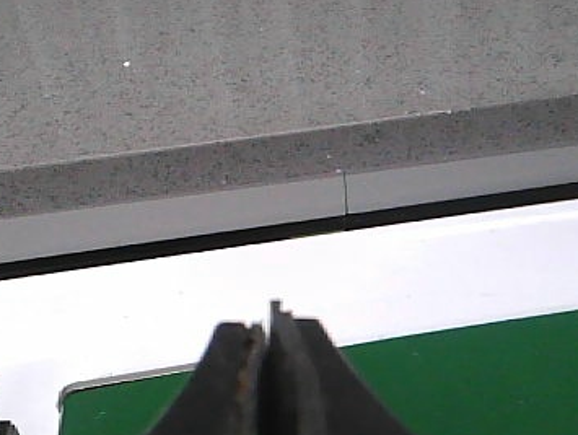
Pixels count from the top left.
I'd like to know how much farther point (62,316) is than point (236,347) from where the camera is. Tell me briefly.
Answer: Something like 47.2 centimetres.
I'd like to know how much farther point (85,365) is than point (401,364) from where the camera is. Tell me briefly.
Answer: Something like 11.5 centimetres.
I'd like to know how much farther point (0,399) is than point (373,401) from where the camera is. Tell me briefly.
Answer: Something like 43.1 centimetres.
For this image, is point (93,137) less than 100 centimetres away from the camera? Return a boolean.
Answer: true
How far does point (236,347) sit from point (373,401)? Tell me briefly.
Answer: approx 2.2 centimetres
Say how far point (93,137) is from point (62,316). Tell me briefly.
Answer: Looks like 13.2 centimetres.
